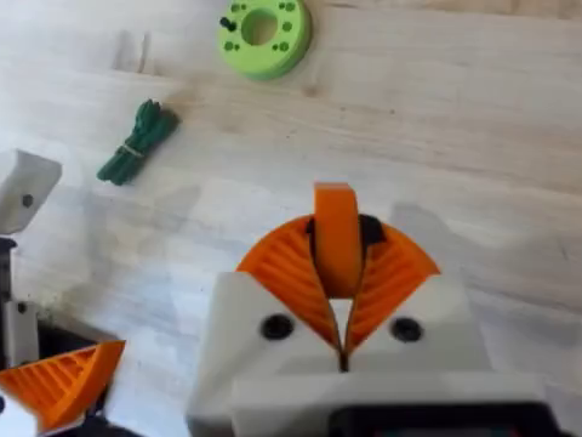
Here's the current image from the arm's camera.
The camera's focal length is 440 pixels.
Q: how far away is pixel [532, 119] from the camera in this shot
[centimetres] Number only.
A: 33.9
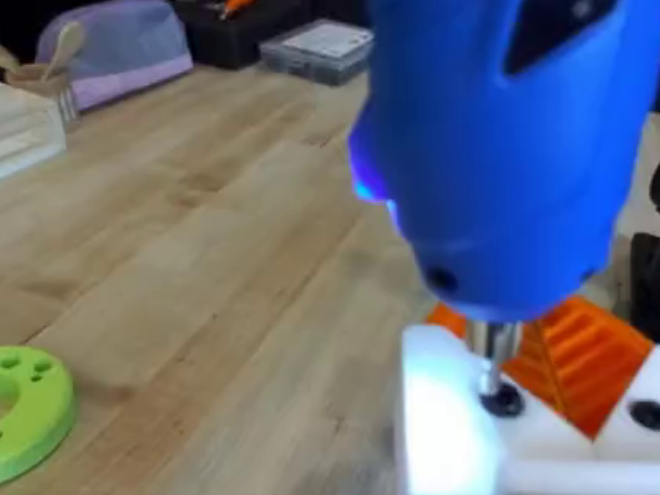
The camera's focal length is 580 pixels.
Q: how far away is the screwdriver at [519, 130] from the camera in this shot
[centimetres] Number only.
A: 7.5
